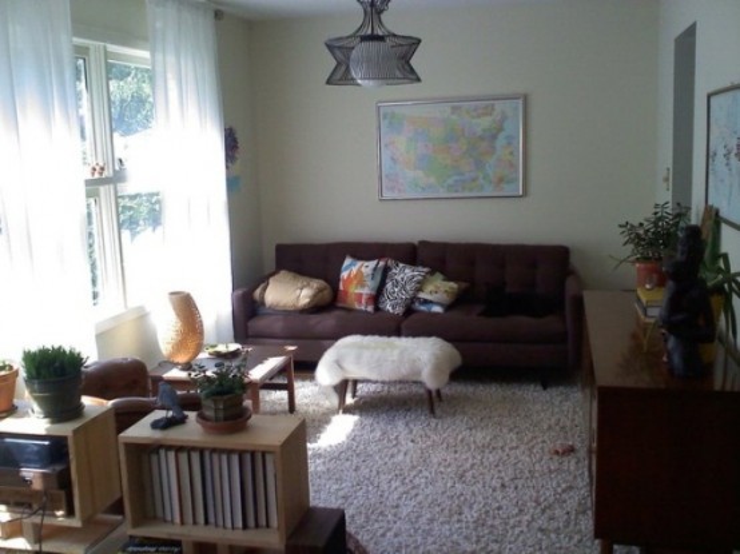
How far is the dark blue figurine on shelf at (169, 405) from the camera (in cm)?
227.5
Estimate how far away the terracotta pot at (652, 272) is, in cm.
319.7
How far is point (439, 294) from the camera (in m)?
5.031
